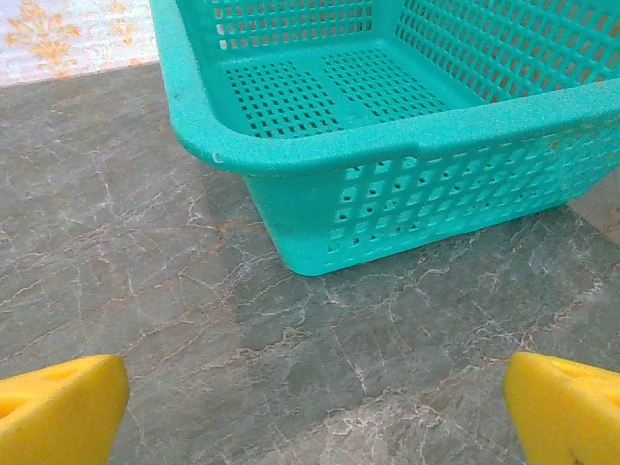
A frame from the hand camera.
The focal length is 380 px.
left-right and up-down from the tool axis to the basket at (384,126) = right by 0.8in / up by 2.1in
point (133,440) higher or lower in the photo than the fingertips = lower
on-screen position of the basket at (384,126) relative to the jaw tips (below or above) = above
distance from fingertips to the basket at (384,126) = 2.7in
